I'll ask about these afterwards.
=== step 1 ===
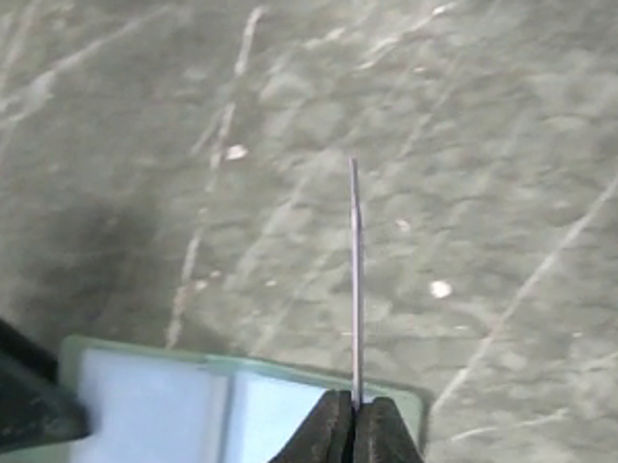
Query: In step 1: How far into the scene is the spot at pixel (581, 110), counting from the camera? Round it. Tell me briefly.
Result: Somewhere near 0.29 metres.
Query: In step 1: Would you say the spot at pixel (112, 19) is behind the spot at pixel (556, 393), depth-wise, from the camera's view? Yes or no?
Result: yes
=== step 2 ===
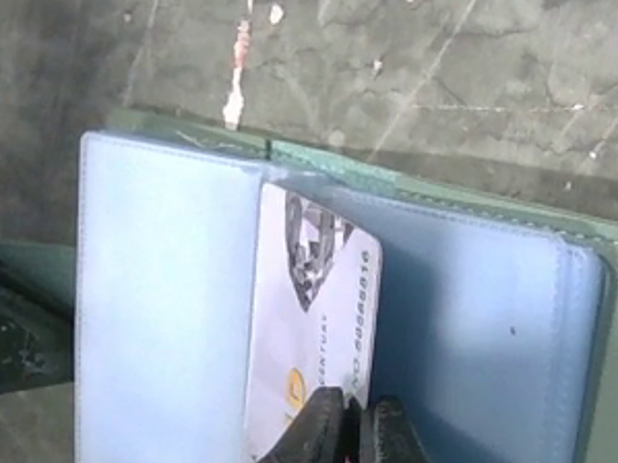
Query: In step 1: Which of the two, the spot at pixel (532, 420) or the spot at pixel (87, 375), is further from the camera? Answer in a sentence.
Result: That's the spot at pixel (87, 375).
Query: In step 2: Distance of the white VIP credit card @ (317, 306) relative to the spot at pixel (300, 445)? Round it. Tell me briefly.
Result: Just about 0.04 metres.
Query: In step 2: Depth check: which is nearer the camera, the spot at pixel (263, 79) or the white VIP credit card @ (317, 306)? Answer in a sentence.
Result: Pretty sure it's the white VIP credit card @ (317, 306).
